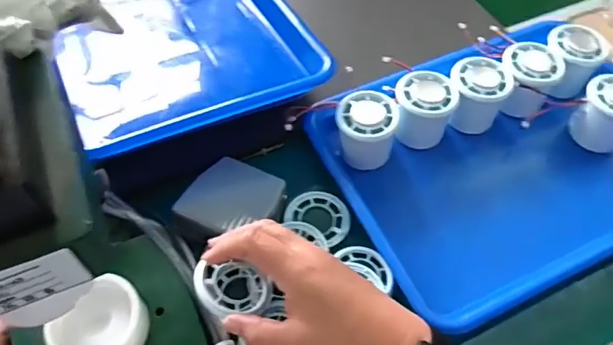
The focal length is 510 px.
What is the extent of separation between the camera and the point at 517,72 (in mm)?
495

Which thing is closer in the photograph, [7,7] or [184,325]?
[7,7]

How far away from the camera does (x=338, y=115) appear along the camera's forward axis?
46.7cm

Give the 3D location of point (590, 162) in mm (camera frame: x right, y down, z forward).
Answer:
(290, -10, 522)

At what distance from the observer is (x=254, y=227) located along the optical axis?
35.5 centimetres

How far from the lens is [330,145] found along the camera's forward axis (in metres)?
0.495

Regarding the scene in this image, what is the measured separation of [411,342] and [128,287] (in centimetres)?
19.5

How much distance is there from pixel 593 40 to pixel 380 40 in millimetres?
297

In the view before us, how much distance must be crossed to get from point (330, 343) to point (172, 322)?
12.2cm

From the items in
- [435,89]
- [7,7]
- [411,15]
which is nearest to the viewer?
[7,7]

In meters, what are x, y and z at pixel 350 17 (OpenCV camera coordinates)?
(0.067, -0.236, 0.779)

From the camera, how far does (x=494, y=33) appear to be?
568 mm

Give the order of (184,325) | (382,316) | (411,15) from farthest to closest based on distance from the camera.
(411,15)
(184,325)
(382,316)

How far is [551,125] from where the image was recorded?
0.529m

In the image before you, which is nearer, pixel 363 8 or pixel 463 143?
pixel 463 143

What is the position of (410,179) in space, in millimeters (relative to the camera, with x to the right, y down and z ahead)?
(103, 7, 508)

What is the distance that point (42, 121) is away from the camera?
0.707 ft

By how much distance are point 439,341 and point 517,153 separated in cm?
25.7

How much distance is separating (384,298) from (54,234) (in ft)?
0.734

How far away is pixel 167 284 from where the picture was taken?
1.269ft

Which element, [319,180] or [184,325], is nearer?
[184,325]

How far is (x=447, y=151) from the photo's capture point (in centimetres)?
52.3

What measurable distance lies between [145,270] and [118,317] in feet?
0.162
